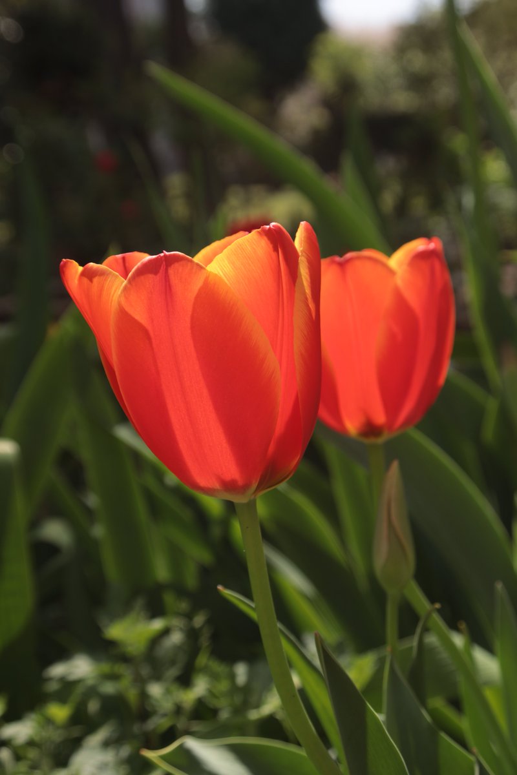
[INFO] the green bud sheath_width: 1.0 centimeters
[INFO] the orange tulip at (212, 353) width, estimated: 6.2 centimeters
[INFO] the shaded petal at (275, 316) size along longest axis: 5.9 centimeters
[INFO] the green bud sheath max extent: 3.7 centimeters
